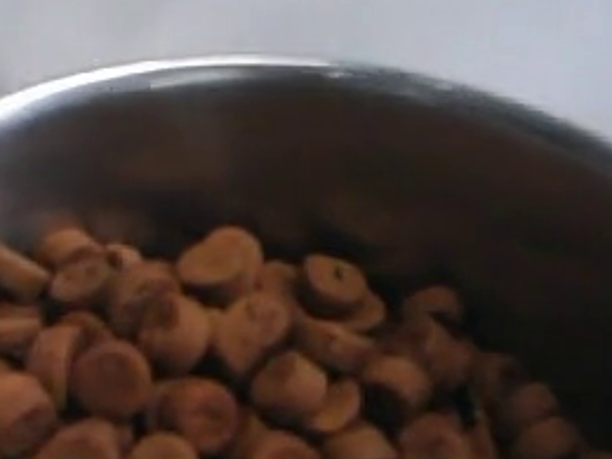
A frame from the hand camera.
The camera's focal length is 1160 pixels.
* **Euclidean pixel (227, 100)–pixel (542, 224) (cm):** 3.5
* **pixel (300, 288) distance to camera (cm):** 12.2
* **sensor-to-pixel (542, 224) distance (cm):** 12.0
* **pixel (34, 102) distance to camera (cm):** 11.5
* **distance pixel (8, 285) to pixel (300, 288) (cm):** 3.0
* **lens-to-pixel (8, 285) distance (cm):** 11.3
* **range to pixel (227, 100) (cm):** 12.2
